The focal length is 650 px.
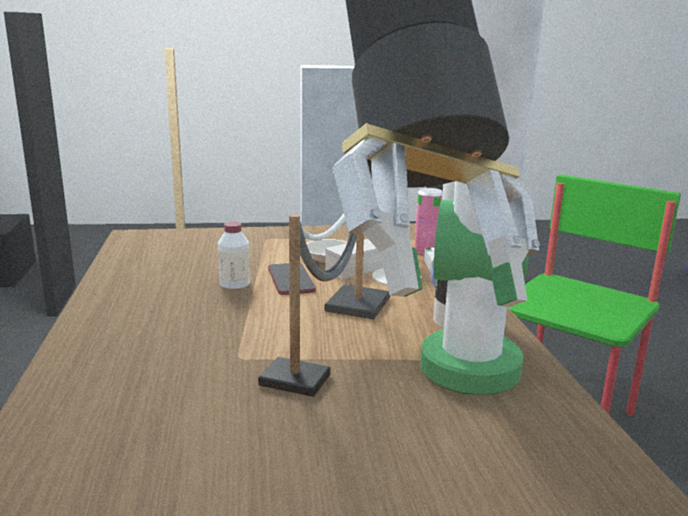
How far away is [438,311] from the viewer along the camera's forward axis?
1036mm

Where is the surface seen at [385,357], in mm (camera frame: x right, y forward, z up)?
(60, 936, -143)

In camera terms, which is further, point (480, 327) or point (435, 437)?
point (480, 327)

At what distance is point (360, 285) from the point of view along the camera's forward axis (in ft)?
3.583

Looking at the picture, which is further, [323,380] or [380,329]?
[380,329]

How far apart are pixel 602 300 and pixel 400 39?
7.159 feet

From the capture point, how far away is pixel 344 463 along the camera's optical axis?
706mm

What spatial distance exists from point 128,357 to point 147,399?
4.83 inches

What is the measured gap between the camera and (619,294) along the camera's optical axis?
2339mm

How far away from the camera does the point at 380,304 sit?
1080 millimetres

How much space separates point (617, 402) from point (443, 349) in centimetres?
191.7

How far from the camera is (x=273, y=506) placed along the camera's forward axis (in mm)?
641

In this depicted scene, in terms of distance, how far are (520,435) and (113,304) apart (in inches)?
27.21

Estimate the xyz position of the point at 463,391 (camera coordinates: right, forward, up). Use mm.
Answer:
(155, 843, -173)

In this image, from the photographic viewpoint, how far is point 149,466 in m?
0.695

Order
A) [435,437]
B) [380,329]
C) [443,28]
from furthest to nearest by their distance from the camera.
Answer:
1. [380,329]
2. [435,437]
3. [443,28]

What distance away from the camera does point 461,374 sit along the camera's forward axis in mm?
836

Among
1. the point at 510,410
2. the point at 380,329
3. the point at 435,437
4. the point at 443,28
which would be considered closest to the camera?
the point at 443,28

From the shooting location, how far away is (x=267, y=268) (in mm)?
1265

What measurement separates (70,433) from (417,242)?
0.803m

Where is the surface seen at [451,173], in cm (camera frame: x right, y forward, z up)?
(5.4, 32.6, 4.3)

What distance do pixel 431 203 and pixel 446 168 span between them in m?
1.004

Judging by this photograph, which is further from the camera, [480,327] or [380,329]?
[380,329]
